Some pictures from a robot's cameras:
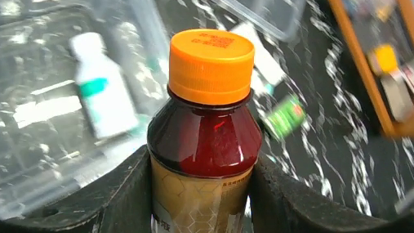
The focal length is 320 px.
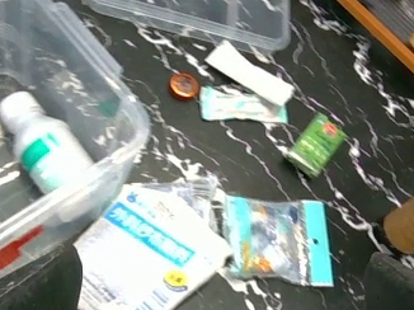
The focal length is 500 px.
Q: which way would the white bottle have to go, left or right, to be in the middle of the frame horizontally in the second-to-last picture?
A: right
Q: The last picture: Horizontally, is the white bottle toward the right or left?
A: left
